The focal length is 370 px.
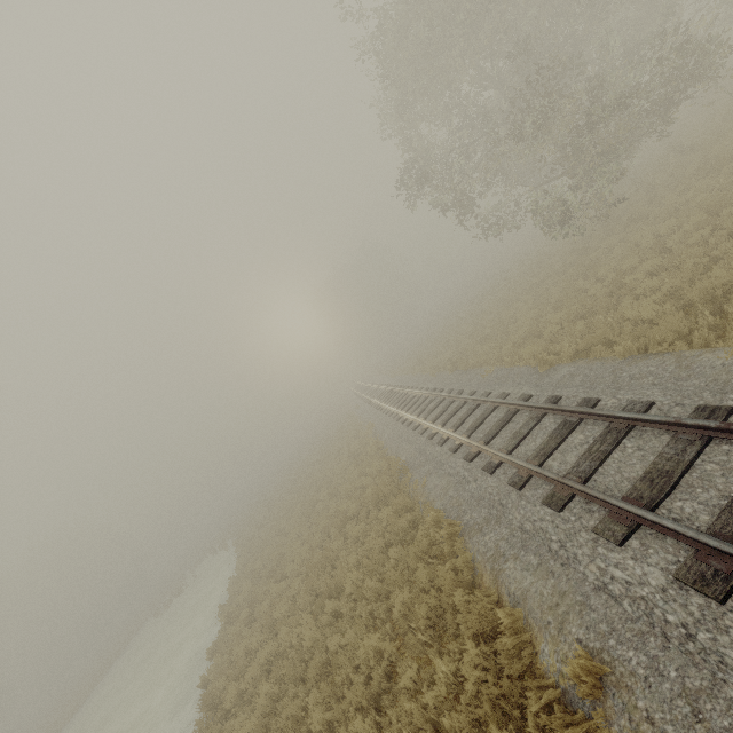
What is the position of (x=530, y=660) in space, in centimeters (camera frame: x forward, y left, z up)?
(495, -222, -397)

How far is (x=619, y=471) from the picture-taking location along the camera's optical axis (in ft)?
18.7

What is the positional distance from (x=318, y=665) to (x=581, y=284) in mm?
15338

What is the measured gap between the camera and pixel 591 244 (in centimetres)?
1831

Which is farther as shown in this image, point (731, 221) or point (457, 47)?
point (457, 47)

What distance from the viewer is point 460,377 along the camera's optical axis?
56.6ft

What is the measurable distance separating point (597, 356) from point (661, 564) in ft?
20.8

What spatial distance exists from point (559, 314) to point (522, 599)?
10669mm

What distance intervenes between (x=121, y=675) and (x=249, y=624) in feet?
82.2

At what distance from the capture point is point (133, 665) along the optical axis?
93.1 ft

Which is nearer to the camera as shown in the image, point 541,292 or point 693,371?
point 693,371

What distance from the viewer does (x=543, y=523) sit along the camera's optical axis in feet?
20.0

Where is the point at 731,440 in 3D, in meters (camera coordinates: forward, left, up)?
(4.70, -4.68, -0.95)

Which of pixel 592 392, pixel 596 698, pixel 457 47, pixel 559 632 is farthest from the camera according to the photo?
pixel 457 47

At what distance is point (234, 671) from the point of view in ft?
37.6

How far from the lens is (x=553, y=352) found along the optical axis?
11.8 metres

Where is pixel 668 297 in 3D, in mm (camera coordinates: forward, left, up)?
(9875, -8131, 1867)

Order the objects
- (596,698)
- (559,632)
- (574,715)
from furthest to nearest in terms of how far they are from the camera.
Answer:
(559,632) > (574,715) > (596,698)

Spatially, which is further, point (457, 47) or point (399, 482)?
point (457, 47)

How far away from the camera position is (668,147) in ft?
73.1

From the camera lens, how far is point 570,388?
872 centimetres
